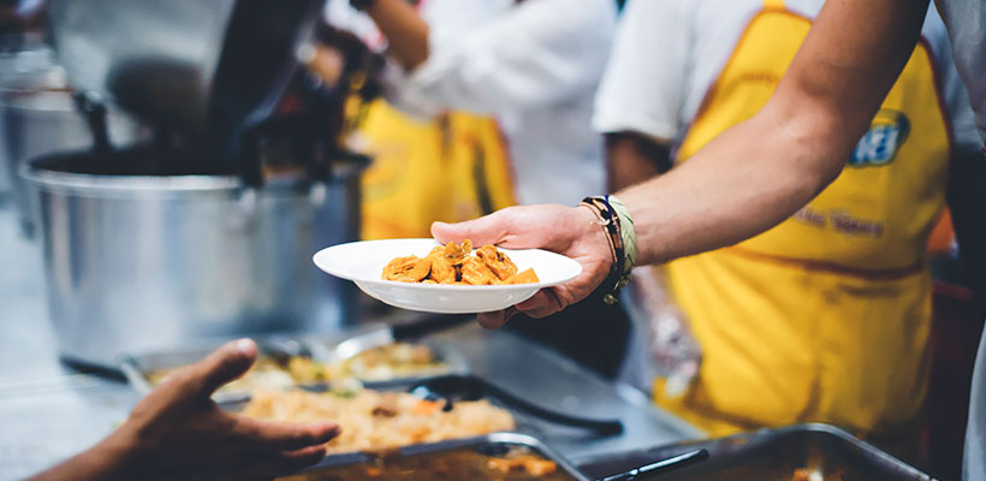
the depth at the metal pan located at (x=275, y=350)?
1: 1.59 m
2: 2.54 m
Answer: 1
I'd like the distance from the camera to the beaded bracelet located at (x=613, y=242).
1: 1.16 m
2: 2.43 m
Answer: 1
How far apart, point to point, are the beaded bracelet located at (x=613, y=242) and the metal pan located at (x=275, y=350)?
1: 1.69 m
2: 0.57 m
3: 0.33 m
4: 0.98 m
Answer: 2
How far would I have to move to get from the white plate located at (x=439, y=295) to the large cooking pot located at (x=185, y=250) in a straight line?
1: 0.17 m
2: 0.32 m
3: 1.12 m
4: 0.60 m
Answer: 4
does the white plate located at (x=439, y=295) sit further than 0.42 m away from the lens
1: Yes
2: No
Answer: 1
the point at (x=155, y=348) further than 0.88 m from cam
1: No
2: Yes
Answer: 2
